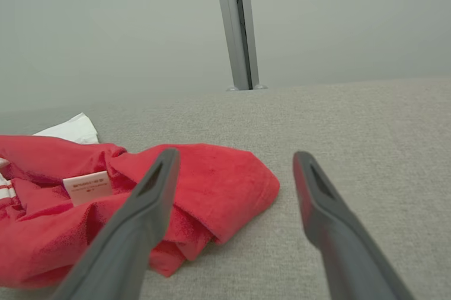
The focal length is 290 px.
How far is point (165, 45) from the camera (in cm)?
68.6
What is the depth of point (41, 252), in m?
0.15
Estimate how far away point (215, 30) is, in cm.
65.0
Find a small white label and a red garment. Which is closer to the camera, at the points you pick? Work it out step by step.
Small white label: pixel (89, 186), depth: about 17.9 cm
Red garment: pixel (21, 238), depth: about 15.5 cm
Comparison: 15.5 < 17.9
Answer: red garment
